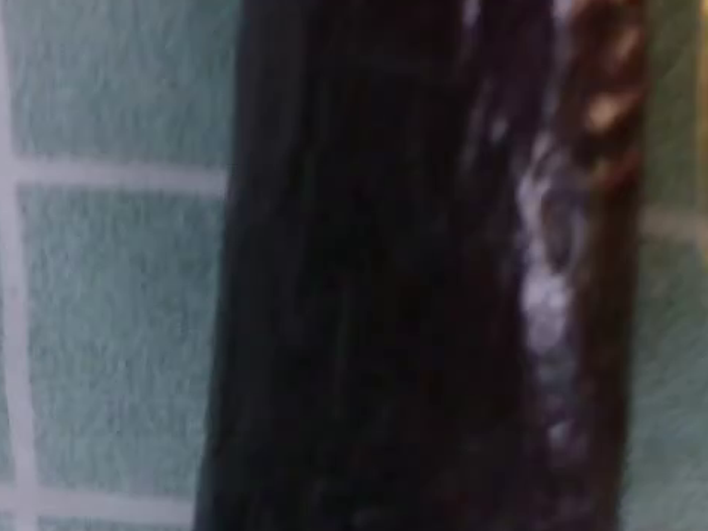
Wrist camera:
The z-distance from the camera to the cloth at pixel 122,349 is 15 cm.
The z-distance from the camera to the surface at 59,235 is 14 cm.
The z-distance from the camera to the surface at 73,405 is 15 cm.
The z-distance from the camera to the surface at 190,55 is 13 cm.
